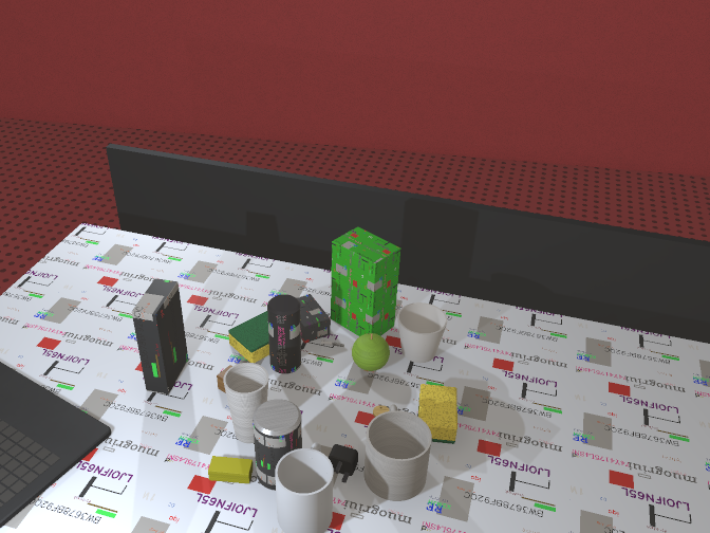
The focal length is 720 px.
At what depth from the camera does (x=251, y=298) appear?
1.379m

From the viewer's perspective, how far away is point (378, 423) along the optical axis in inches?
40.90

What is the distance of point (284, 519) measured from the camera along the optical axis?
3.125 ft

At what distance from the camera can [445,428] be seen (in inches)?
42.79

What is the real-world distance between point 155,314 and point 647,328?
3.287 feet

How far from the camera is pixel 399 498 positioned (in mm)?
1014

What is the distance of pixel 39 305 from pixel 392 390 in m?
0.680

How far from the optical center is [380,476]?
99.7 centimetres

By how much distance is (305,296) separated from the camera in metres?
1.326

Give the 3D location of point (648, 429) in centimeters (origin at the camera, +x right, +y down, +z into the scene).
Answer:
(45.9, 25.6, 114.3)

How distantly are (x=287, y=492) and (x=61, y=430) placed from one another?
1.301 ft

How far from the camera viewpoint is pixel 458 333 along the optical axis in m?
1.316

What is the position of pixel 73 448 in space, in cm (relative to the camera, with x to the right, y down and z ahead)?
(-41.3, 26.7, 105.6)

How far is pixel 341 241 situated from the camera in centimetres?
123.6

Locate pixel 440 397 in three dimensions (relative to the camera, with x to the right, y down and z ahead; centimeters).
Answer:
(13.3, 20.4, 113.5)

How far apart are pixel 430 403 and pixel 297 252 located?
63.0cm

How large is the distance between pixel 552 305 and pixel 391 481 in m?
0.692

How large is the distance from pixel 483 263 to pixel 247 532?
78.6cm
